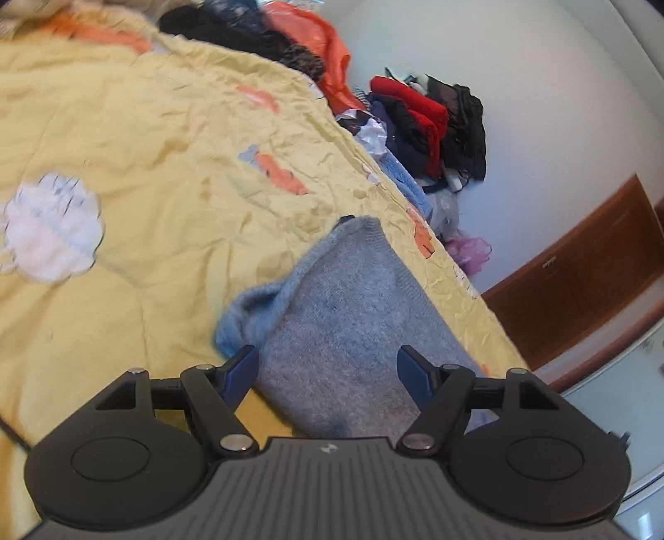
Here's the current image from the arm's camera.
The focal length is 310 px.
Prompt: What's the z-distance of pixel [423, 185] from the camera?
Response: ~186 centimetres.

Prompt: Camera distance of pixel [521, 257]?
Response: ~215 centimetres.

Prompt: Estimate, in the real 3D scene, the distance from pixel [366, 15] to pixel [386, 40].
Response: ~36 centimetres.

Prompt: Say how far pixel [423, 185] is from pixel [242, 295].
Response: ~190 centimetres.

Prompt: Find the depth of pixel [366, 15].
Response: ~207 centimetres.

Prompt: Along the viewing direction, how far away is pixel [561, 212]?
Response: ~191 centimetres.

